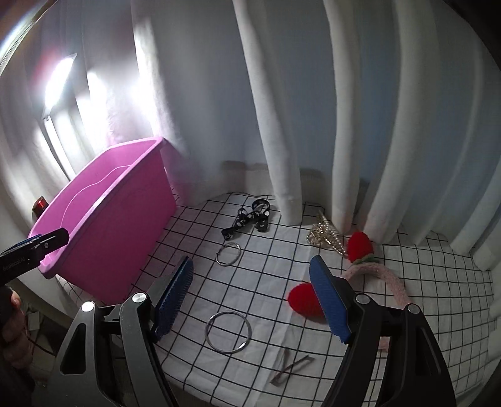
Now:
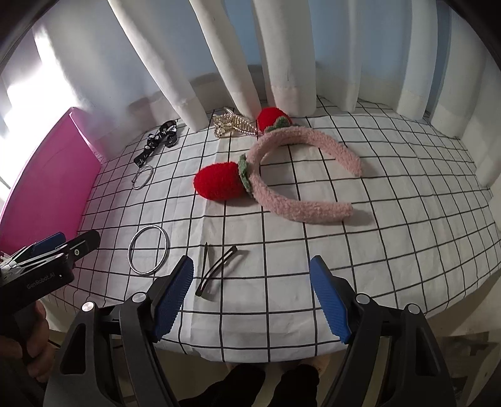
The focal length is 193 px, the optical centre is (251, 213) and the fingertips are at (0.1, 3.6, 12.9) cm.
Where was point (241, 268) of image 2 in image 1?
[305, 369]
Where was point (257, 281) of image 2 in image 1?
[313, 380]
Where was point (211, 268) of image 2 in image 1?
[284, 365]
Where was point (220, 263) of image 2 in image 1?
[292, 363]
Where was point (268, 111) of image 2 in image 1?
[358, 236]
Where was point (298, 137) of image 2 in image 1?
[375, 272]
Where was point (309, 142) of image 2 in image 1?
[380, 277]
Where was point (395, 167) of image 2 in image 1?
[431, 306]
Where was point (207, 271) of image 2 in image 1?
[281, 367]
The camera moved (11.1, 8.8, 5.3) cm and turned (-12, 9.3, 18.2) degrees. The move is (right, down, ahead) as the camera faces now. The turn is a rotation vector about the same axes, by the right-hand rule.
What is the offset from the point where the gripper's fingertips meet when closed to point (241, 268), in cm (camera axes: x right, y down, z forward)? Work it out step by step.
Match in image 1: (305, 369)
Lens distortion: too large to triangulate
Depth ~ 19.9 cm
Right of the camera ~ -1.0 cm
Down from the camera ~ 5.9 cm
Offset = (right, down, depth) - fingertips = (-1.0, 5.9, 19.9) - (0.1, 3.6, 12.9) = (-1.1, 2.3, 7.0) cm
Between the fingers? no
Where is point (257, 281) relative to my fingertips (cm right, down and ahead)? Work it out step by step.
Match in image 1: (313, 380)
Lens distortion: too large to triangulate
Depth ~ 18.9 cm
Right of the camera ~ 0.7 cm
Down from the camera ~ 7.0 cm
Offset = (right, down, depth) - fingertips = (0.7, 7.0, 18.9) - (0.1, 3.6, 12.9) = (0.6, 3.4, 6.0) cm
Between the fingers? no
